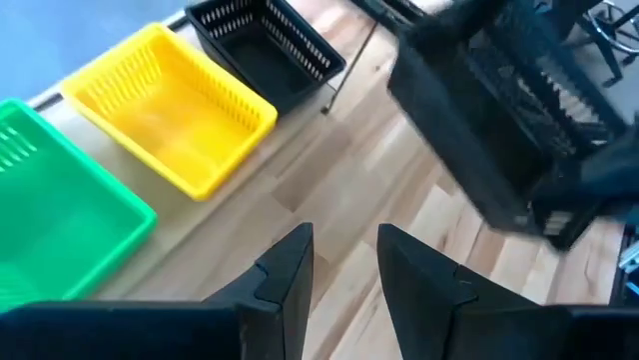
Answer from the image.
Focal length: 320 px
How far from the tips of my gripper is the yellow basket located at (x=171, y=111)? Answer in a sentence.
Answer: I estimate 31.7 centimeters.
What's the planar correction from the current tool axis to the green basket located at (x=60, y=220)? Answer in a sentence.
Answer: Go 25.3 centimeters to the left and 7.9 centimeters down.
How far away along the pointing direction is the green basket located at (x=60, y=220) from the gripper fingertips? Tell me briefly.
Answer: The green basket located at (x=60, y=220): 16.9 centimeters.
